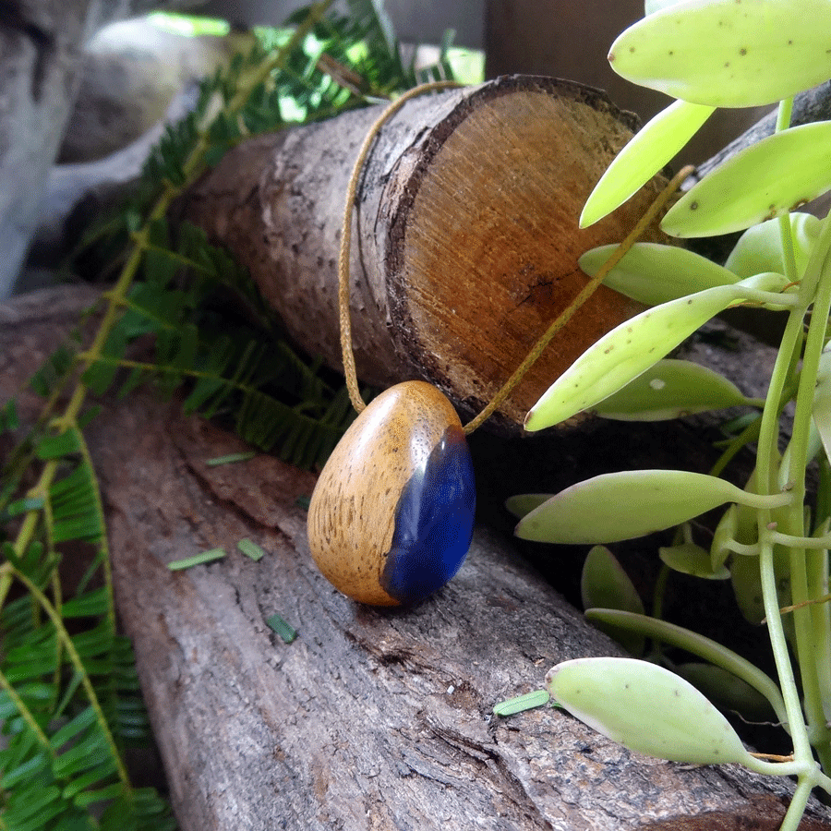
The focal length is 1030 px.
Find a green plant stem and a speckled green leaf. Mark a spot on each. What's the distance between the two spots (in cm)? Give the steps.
Green plant stem: at (767, 518), depth ≈ 16.0 cm
Speckled green leaf: at (630, 505), depth ≈ 16.1 cm
Difference in the image plane ≈ 2.1 cm
Depth difference = 16.1 - 16.0 = 0.1 cm
Total distance = √(difference in the image plane² + depth difference²) = √(2.1² + 0.1²) = 2.1 cm
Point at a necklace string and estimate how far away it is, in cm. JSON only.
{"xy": [546, 333], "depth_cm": 17.7}
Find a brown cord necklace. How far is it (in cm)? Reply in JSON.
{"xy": [407, 454], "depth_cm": 16.8}
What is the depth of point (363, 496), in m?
0.167
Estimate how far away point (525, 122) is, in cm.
17.9
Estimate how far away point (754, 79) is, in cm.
13.9
